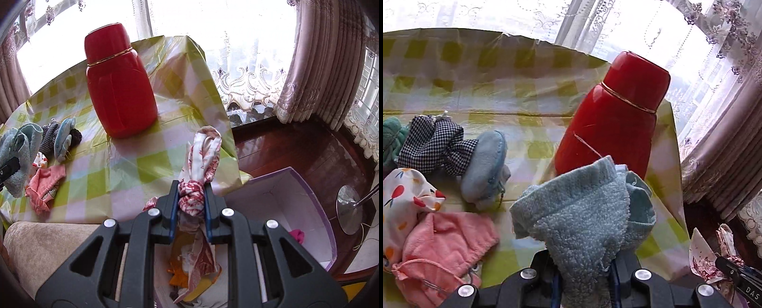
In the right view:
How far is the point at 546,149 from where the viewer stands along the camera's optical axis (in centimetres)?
40.6

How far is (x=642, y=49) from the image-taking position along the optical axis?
72.6cm

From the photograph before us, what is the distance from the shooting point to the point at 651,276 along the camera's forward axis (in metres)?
0.068

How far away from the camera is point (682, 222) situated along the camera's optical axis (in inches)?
14.39

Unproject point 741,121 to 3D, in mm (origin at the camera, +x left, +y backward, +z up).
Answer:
(-976, -923, 228)

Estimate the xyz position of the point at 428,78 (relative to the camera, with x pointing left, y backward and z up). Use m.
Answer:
(0.369, -0.420, 0.205)

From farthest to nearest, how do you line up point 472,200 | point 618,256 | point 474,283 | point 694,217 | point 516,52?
point 694,217, point 516,52, point 472,200, point 474,283, point 618,256

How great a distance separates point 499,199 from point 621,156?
0.588ft

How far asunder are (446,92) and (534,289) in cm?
52.3

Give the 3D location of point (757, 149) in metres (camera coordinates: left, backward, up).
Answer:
(-1.492, -1.211, 0.096)

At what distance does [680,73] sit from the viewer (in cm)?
84.8

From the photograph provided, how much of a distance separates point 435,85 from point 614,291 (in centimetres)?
56.7

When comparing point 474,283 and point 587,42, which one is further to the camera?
point 587,42

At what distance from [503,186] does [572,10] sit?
0.654 m

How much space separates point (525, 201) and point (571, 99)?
0.499m

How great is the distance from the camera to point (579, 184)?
93 mm

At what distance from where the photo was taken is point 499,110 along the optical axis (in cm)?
46.1

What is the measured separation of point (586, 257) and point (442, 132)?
261mm

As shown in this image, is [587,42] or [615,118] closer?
[615,118]

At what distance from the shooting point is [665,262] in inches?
10.84

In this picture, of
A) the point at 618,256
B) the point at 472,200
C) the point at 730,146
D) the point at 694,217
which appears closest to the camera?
the point at 618,256

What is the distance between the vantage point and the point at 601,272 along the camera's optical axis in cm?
8.1

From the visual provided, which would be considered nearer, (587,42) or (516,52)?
(516,52)
